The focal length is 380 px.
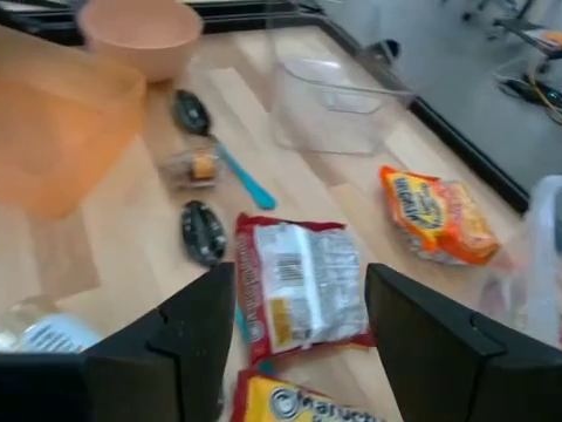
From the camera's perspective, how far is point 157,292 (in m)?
0.336

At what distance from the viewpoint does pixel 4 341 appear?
235mm

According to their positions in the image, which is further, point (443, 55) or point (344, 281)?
point (443, 55)

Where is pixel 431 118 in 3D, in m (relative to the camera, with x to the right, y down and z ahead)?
(0.226, -0.138, 0.583)

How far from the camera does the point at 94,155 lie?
0.373 meters

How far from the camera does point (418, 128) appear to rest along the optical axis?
0.585 meters

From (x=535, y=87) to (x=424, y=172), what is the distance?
114.55 inches

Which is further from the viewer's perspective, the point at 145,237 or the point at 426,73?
the point at 426,73

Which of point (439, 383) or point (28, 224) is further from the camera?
point (28, 224)

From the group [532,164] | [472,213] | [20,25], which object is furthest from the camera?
[532,164]

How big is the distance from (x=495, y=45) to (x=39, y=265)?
381.3cm

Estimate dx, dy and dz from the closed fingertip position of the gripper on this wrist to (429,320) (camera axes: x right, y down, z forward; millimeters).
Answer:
(22, 2, -36)

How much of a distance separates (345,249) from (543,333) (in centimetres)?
16.9

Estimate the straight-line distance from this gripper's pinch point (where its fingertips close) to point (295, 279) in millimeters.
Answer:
219

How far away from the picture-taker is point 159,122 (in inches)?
18.87

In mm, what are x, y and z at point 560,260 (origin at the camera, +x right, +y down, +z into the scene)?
(330, 59, 461)

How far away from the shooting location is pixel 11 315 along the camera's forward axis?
24.5 centimetres

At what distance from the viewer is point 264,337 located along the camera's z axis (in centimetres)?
29.8

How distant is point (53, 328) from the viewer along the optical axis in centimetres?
24.7

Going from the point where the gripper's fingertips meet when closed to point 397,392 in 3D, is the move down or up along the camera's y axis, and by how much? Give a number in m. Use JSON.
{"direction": "down", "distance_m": 0.022}

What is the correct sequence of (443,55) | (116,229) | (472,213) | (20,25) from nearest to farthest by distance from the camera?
(116,229) → (472,213) → (20,25) → (443,55)

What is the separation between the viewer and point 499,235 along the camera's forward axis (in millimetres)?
470

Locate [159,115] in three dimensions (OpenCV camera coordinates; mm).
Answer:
(-158, -124, 489)

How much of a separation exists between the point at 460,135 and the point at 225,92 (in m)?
0.347

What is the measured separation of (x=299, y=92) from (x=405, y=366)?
0.381 metres

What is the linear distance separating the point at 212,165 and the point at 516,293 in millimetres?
291

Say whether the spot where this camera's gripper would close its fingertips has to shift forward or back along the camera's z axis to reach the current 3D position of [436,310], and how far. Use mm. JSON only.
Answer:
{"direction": "back", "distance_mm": 33}
